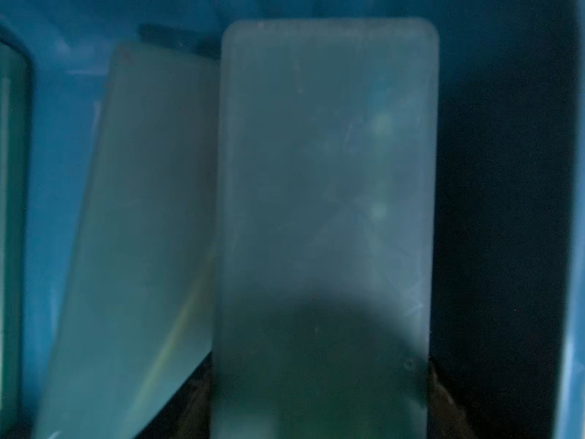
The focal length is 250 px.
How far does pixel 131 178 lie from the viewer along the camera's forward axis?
0.365ft

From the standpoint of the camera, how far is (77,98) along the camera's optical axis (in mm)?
137

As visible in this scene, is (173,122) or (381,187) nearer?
(381,187)

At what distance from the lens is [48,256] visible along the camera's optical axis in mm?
143

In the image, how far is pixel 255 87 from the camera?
0.08 meters

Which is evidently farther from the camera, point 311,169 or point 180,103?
point 180,103

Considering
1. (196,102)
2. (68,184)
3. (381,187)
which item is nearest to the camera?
(381,187)

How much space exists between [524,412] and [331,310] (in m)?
0.06

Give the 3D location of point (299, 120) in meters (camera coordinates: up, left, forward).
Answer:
(0.028, -0.002, 0.075)

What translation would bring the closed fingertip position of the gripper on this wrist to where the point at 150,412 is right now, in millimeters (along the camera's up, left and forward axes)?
(-28, 73, 18)

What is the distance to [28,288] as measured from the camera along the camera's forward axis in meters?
0.14

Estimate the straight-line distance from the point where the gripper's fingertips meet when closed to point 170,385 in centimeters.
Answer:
6.8

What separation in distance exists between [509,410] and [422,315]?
4.2 cm

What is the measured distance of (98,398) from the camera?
0.374ft

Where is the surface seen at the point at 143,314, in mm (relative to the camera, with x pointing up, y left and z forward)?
(-39, 65, 112)

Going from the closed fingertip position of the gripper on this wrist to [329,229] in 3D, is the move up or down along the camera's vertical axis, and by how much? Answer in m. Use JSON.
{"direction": "up", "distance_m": 0.047}

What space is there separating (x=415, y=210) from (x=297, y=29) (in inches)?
2.46

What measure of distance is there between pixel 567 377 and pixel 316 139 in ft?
0.29

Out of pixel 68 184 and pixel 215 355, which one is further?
pixel 68 184

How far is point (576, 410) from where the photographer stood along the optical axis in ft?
0.19

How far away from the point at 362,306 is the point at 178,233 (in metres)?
0.08

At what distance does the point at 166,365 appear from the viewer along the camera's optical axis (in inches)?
4.35

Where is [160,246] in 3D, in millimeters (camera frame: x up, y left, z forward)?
(-11, 56, 109)

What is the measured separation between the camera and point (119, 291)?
11.2cm

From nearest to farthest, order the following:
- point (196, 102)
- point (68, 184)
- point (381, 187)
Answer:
point (381, 187) → point (196, 102) → point (68, 184)

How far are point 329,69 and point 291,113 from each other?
0.02m

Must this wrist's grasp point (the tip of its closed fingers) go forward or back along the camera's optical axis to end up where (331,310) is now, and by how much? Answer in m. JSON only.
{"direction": "back", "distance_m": 0.020}
